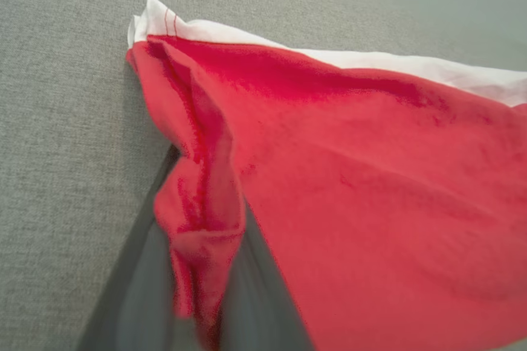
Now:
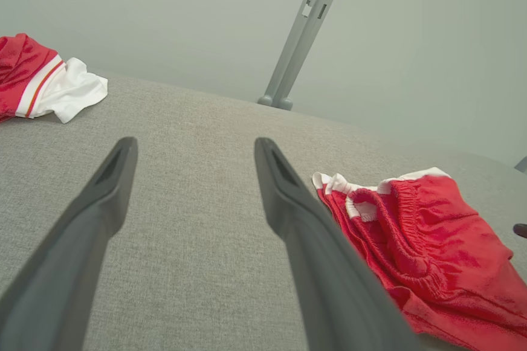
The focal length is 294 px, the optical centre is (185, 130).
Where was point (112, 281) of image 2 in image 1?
[35, 255]
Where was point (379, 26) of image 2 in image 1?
out of view
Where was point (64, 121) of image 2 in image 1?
out of view
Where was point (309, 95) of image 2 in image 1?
out of view
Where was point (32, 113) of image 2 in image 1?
out of view
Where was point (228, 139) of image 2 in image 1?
[239, 0]
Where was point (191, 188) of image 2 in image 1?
hidden
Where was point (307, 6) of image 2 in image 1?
out of view
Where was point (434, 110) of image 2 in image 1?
out of view
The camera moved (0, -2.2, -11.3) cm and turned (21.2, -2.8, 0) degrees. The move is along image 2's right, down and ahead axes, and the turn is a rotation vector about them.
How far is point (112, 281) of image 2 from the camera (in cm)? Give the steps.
In image 1: (35, 255)
Lens distortion: small
With the camera's turn undone = (35, 255) rotated by (-21.2, 2.8, 0) degrees = (14, 410)
Disparity in y = 410 - 281 = 129 px
Pixels from centre = 410 - 130 = 280 px
Depth = (focal length × move down - pixels from centre × move ahead) / disparity = (294 × (-2.2) - 280 × (-11.3)) / 129 = (-646.8 - (-3164)) / 129 = 2517.2 / 129 = 19.5 cm
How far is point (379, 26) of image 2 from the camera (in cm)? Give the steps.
In image 1: out of view, so can't triangulate
Depth by eye ≈ 68.7 cm
